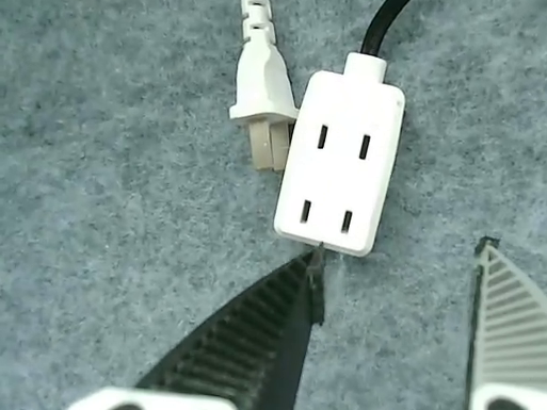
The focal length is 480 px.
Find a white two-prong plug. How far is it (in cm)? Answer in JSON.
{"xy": [266, 105], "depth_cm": 13.3}
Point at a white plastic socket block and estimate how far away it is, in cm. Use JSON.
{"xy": [346, 136], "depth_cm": 13.2}
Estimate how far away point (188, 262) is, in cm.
16.6
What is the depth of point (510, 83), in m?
0.142
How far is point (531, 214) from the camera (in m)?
0.147
